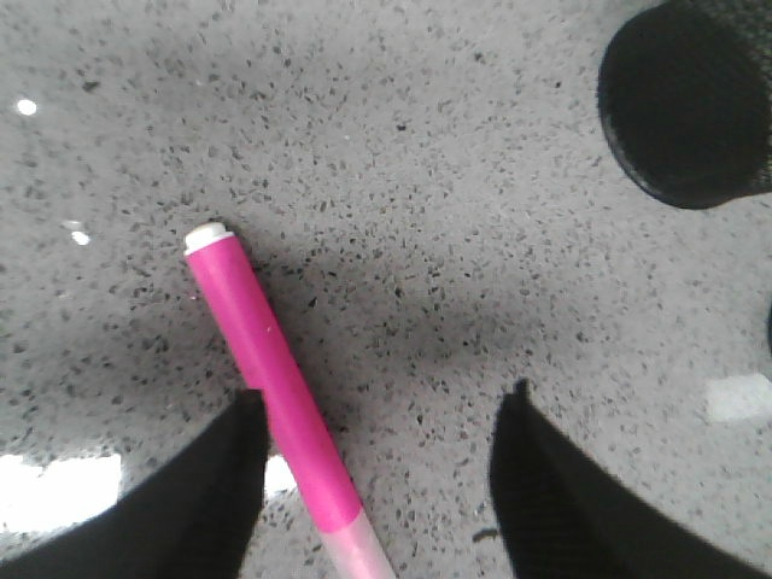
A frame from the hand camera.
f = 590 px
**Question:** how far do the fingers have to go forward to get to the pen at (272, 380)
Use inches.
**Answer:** Still 2.2 in.

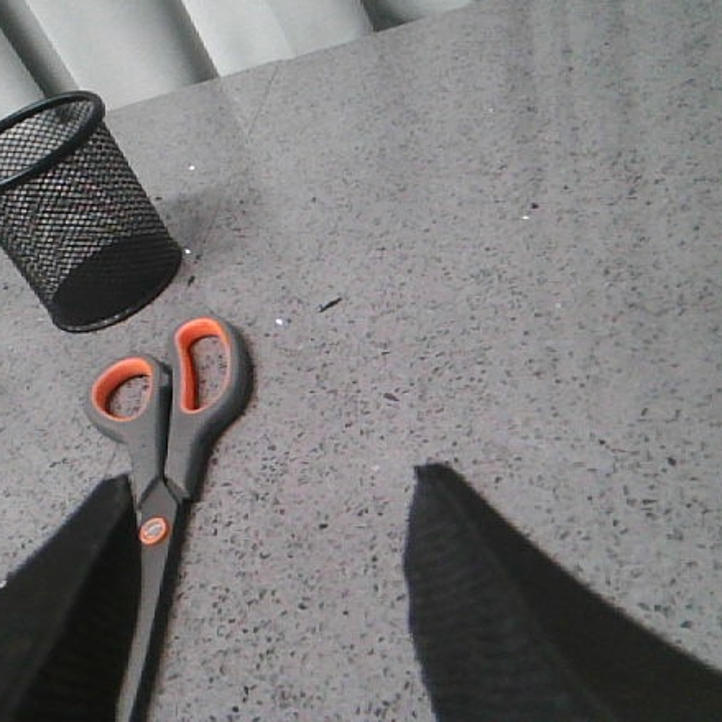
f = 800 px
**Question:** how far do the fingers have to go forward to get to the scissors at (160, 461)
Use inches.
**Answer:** Still 7.3 in.

